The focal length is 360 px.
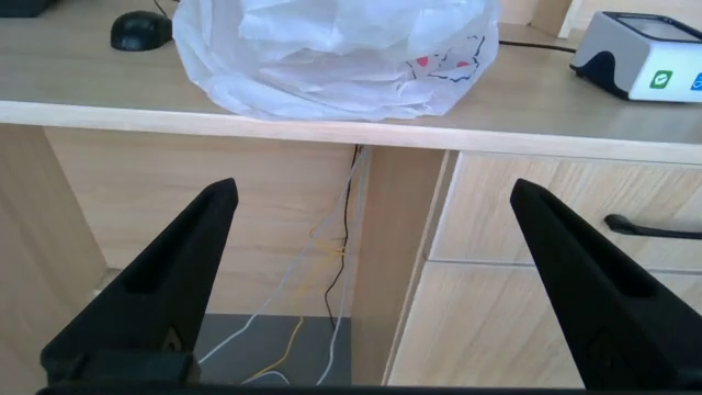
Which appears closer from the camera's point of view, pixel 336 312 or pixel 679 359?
pixel 679 359

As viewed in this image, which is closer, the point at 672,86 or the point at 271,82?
the point at 271,82

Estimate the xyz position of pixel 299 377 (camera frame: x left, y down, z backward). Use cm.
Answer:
(12.6, 48.3, -99.8)

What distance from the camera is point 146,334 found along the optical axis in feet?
0.230

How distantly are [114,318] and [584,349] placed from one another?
0.109 metres

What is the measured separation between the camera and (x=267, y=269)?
1003mm

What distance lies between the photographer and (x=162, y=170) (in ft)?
2.652

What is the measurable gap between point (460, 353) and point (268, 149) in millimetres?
545

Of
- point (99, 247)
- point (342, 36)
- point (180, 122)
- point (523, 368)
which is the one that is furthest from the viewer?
point (99, 247)

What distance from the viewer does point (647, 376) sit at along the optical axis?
0.224ft

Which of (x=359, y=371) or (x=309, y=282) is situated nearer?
(x=359, y=371)

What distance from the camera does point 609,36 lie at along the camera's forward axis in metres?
0.330

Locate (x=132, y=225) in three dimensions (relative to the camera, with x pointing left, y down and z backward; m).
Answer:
(0.549, 0.050, -0.917)

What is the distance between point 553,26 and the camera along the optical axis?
522mm

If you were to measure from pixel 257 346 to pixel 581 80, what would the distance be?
39.43 inches

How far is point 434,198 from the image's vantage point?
0.315m

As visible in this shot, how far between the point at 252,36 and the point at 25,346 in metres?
0.903

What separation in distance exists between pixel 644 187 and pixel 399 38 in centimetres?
23.4

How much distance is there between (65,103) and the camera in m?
0.271

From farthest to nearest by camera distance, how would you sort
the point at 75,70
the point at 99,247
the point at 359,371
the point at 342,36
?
the point at 99,247, the point at 359,371, the point at 75,70, the point at 342,36

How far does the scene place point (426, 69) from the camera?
25.8cm

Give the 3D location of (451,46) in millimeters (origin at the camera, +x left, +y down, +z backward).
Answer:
(-77, -115, -253)

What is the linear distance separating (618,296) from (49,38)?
56.1 centimetres
